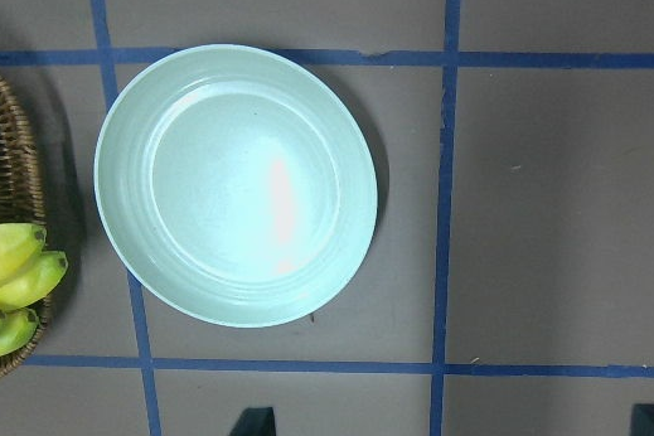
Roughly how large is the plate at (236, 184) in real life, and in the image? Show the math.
Real size: about 19.4 cm
Edge pixels: (95, 186), (376, 186)
Size in the image = 376 - 95 = 281 px
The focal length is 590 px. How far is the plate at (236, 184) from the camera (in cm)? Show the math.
Depth = focal length * real size / size in the image = 590 * 19.4 / 281 = 40.7 cm
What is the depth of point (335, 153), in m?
0.411
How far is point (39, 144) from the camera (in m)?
0.423
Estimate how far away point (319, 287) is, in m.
0.436
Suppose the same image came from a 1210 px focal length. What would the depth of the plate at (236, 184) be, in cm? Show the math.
Depth = focal length * real size / size in the image = 1210 * 19.4 / 281 = 83.5 cm
